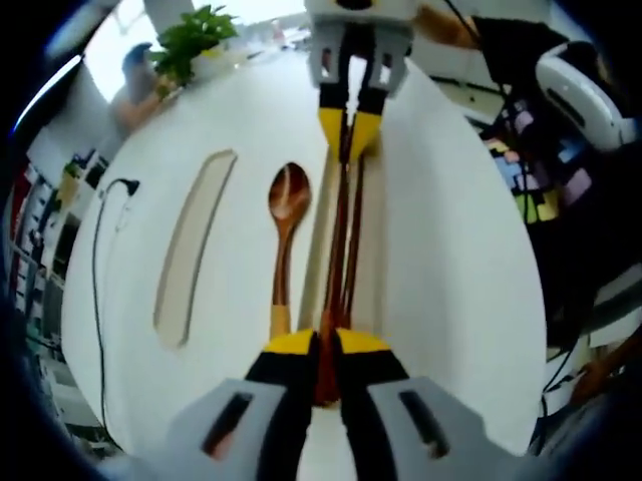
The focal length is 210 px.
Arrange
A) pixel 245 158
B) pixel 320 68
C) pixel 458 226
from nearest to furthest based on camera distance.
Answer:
pixel 320 68 → pixel 458 226 → pixel 245 158

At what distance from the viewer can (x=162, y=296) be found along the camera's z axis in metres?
0.17

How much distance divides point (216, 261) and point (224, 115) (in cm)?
30.9

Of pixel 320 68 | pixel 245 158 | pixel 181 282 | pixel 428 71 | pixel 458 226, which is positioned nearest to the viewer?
pixel 320 68

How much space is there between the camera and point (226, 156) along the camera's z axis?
0.813 feet

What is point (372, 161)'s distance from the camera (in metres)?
0.20

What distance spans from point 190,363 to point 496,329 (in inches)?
10.29

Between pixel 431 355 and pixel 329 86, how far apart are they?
214 millimetres

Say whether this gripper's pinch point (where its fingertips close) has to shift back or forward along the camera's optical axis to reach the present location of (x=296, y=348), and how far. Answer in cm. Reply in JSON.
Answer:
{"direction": "back", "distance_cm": 3.9}

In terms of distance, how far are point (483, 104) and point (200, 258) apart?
2.31 m

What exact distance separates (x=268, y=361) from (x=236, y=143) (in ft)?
0.93

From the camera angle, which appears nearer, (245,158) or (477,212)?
(477,212)

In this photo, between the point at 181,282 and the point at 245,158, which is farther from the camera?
the point at 245,158

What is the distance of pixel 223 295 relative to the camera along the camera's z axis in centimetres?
16.2

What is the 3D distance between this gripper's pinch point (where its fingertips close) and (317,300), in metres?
0.02

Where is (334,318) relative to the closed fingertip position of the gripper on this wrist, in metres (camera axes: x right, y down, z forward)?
(0.007, 0.002, 0.006)

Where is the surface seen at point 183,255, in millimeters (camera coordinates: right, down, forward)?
(-156, 18, 188)

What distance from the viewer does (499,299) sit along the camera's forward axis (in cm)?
12.1

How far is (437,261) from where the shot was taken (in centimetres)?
14.5

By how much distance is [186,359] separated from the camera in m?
0.14

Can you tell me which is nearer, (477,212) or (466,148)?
(477,212)

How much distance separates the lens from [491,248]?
0.14m

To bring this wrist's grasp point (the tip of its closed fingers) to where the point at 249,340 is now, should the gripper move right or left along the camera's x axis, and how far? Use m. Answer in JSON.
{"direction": "left", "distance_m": 0.058}

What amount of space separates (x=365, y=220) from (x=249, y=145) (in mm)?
192

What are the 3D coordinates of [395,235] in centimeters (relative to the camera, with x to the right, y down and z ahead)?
(5.4, -0.2, 16.0)

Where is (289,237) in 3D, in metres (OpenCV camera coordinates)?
(-0.031, 0.000, 0.171)

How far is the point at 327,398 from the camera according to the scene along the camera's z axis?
100mm
